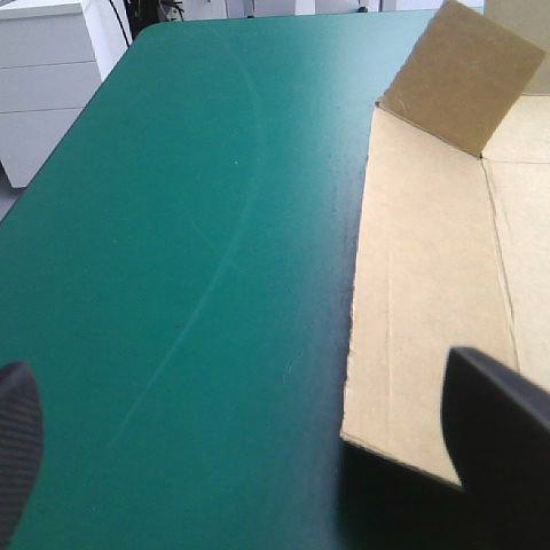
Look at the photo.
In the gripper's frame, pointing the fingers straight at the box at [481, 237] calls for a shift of 6.5 inches right and 2.3 inches down.
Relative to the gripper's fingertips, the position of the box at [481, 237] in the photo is higher.
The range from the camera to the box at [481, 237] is 15.0 inches.
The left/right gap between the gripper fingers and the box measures 6.5 inches right.
